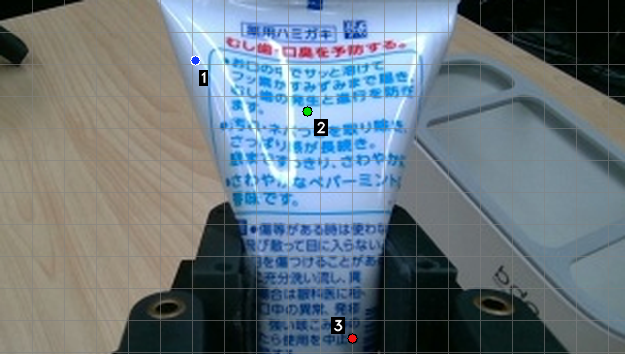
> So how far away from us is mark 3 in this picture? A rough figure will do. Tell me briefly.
By my estimate, mark 3 is 8 cm from the camera.
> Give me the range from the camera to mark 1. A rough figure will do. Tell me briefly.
The range from the camera to mark 1 is 8 cm.
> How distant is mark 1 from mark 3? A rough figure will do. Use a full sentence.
Taking depth into account, mark 3 and mark 1 are 6 cm apart.
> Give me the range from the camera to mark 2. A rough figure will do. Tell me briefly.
Mark 2 is at a depth of 8 cm.
